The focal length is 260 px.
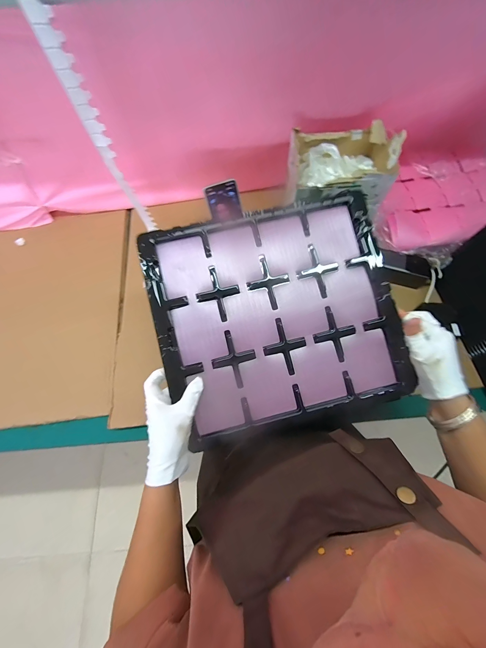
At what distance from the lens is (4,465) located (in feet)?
3.962

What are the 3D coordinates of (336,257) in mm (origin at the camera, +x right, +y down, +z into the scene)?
(152, -108, 420)

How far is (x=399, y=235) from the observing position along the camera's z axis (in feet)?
1.986

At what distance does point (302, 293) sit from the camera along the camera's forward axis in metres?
0.417

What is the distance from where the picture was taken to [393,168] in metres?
0.482

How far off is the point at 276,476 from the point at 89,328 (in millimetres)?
573

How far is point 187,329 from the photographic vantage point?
1.320 ft

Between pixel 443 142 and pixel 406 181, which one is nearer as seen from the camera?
pixel 406 181

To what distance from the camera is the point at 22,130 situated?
54.9 centimetres

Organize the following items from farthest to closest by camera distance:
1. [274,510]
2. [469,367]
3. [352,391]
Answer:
[469,367] → [352,391] → [274,510]

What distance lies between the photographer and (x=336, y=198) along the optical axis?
421mm

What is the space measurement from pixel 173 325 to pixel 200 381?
0.316ft

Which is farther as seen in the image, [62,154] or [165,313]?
[62,154]

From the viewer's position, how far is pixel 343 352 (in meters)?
0.406

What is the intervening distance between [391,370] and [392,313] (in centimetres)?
9.1

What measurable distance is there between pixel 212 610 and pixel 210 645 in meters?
0.021

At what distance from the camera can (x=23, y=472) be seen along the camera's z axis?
51.52 inches

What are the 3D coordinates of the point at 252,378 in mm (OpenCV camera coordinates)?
(15, 84, 402)

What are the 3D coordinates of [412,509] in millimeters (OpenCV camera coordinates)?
(166, 181, 253)

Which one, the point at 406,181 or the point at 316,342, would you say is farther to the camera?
the point at 406,181

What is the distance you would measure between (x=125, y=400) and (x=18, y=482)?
1.332m

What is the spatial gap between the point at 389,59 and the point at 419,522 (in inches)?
44.29

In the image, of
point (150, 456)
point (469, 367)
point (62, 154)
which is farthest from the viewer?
point (62, 154)
